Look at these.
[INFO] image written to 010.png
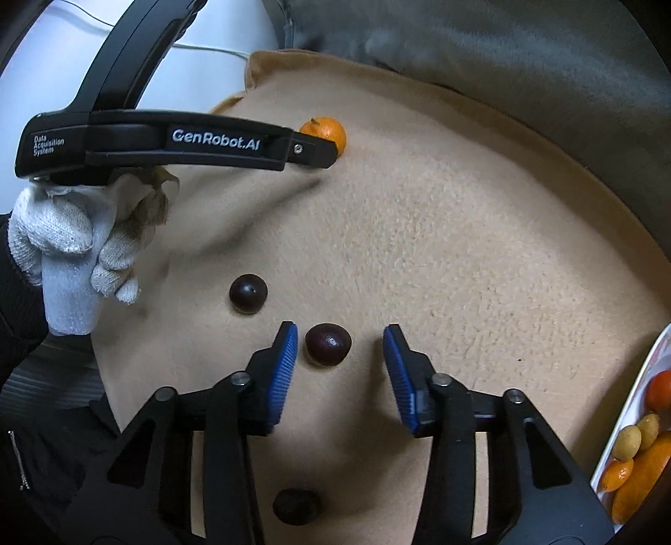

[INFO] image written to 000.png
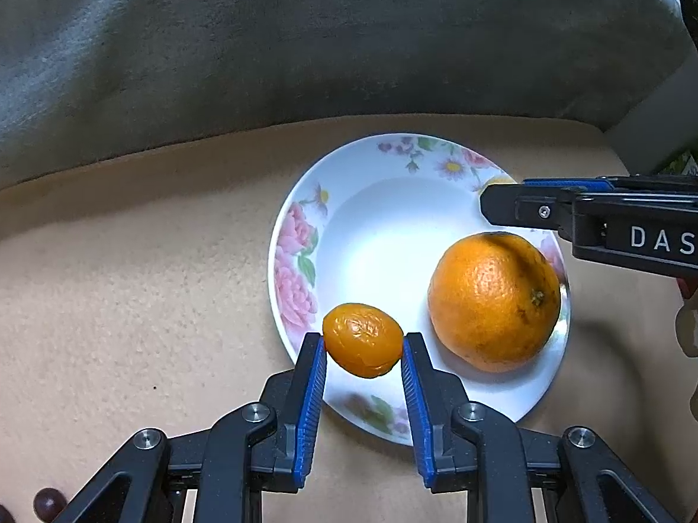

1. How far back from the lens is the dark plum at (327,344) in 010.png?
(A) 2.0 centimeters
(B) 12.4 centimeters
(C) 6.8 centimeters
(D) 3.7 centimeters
B
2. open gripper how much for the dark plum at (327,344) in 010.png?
2.4 centimeters
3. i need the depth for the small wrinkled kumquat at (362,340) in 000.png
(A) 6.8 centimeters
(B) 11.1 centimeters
B
